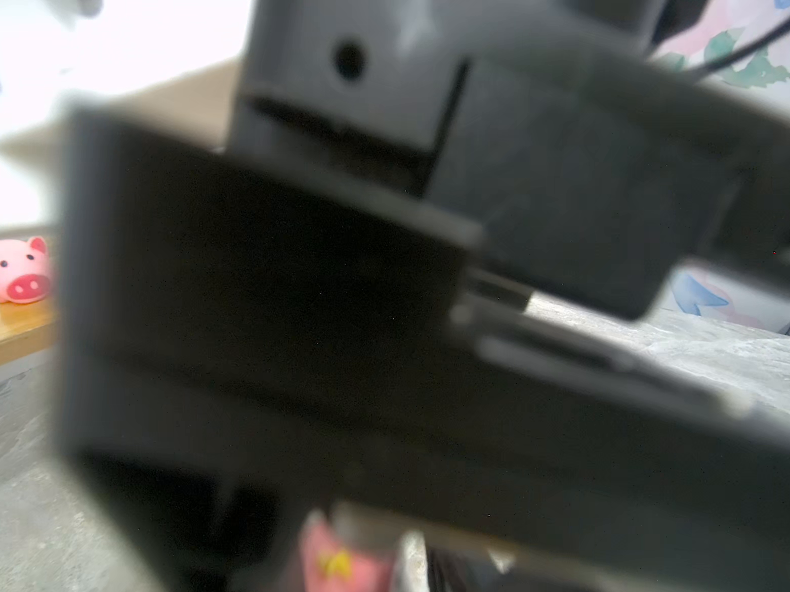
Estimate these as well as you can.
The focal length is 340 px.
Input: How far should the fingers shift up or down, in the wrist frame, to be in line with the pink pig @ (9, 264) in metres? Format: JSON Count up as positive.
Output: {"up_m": 0.026}
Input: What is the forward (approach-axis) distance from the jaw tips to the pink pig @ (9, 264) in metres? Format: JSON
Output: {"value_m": 0.111}
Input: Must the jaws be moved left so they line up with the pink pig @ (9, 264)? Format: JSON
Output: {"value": true}
